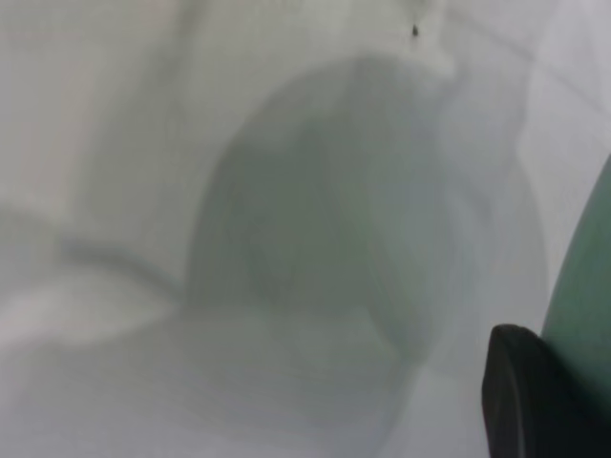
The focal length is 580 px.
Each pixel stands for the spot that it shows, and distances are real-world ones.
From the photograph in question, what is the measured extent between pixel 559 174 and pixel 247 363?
22.1 centimetres

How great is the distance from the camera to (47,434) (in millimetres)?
176

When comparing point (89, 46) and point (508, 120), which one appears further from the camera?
point (508, 120)

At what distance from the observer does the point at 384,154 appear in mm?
259

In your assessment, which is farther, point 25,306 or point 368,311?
point 368,311

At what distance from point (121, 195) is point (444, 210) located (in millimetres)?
153

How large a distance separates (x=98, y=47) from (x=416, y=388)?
189 millimetres

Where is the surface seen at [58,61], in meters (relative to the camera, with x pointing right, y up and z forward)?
(-0.078, 0.054, 0.182)

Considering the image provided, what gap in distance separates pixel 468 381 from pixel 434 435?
1.25 inches

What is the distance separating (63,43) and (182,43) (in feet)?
0.13

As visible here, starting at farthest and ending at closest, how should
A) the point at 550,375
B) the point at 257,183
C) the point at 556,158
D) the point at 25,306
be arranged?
the point at 556,158 → the point at 257,183 → the point at 25,306 → the point at 550,375

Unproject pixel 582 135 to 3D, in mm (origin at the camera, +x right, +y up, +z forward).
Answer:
(161, 60, 352)

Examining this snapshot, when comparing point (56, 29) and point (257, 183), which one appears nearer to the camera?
point (56, 29)

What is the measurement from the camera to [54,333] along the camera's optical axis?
17.8 cm

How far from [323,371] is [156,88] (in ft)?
0.41

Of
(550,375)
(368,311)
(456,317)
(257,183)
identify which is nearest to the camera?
(550,375)

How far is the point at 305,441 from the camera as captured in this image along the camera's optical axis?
233 mm

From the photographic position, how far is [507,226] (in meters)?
0.31

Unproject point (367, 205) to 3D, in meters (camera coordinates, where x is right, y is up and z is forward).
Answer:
(0.024, 0.013, 0.253)

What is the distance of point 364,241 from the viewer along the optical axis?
0.25 meters

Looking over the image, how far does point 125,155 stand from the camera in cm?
19.2

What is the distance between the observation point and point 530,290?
1.034 feet

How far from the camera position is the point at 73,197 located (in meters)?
0.18
